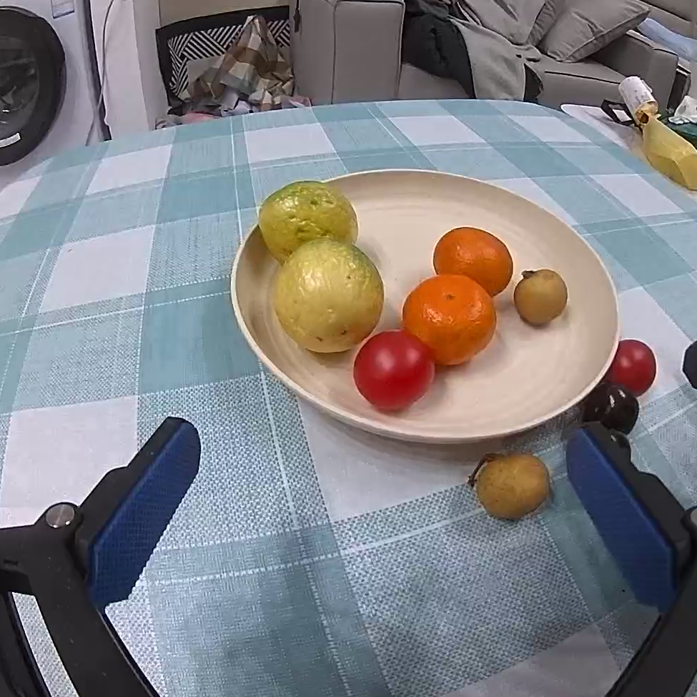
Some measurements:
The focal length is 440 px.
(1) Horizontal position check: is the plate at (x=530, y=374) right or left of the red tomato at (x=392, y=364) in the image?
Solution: right
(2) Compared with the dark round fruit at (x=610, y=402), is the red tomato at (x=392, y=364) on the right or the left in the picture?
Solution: left
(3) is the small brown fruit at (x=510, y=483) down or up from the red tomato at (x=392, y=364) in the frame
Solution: down
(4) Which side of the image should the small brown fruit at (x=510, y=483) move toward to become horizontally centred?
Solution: left
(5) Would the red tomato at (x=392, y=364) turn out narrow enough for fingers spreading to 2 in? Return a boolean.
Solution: true
